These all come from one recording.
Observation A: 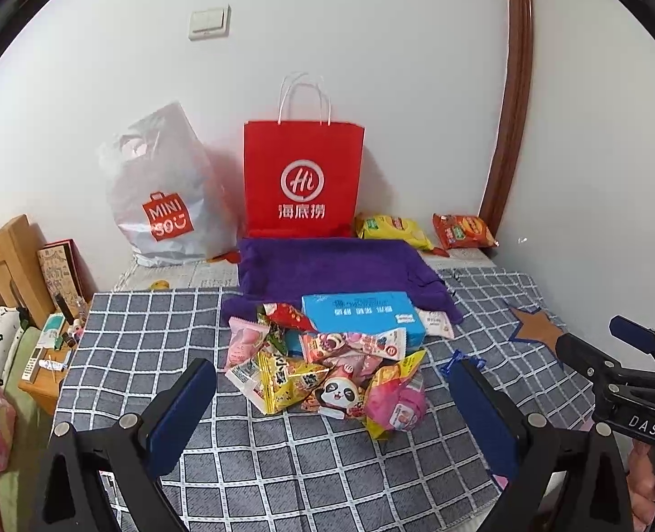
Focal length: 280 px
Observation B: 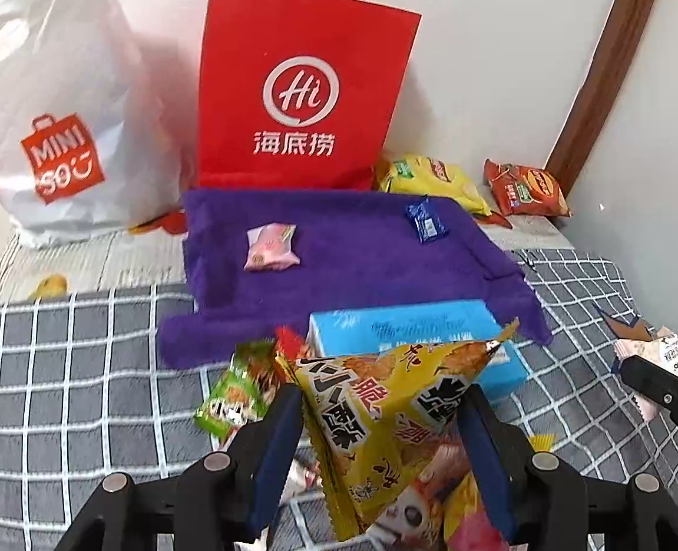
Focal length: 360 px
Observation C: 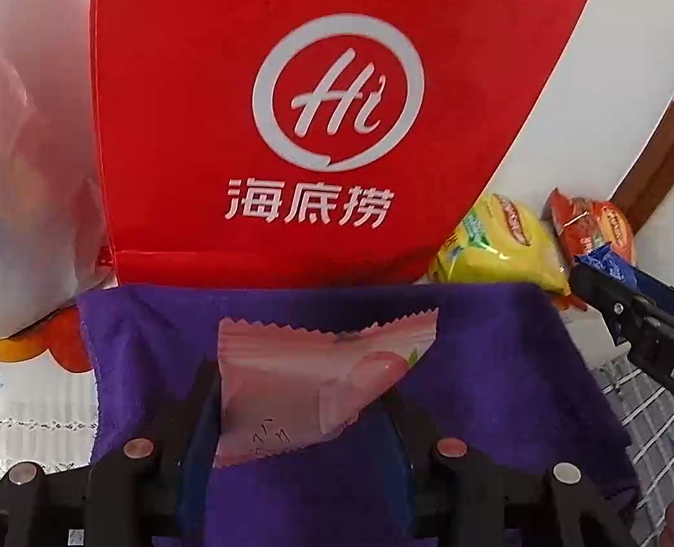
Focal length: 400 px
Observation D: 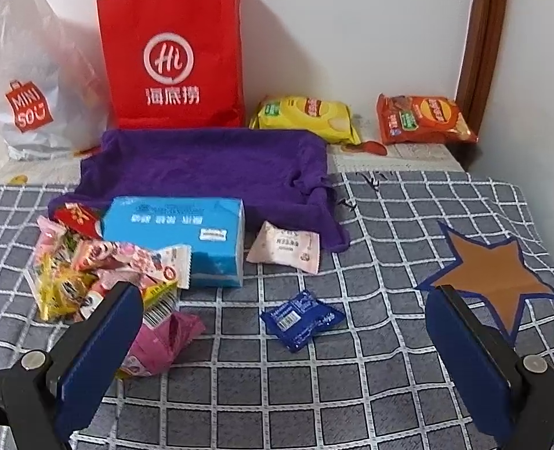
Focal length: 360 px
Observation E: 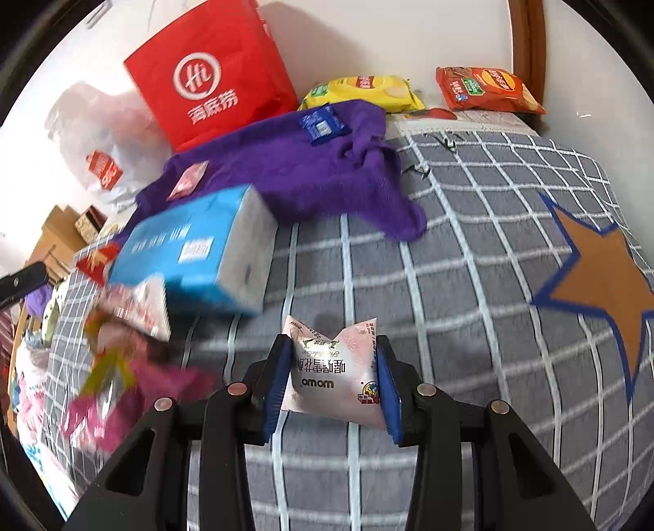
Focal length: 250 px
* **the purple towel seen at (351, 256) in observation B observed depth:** 40cm.
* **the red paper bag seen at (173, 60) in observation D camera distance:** 51cm.
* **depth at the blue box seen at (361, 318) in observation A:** 35cm.
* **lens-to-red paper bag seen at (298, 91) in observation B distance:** 37cm.
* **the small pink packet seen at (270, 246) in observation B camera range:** 36cm.
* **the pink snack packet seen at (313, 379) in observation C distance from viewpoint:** 10cm.
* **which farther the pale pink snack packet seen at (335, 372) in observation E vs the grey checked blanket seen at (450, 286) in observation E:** The grey checked blanket.
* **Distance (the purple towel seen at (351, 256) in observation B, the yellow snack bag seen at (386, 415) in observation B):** 31cm.
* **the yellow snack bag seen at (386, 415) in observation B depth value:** 9cm.
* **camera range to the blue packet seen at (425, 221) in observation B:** 45cm.
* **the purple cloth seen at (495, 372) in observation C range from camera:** 29cm.
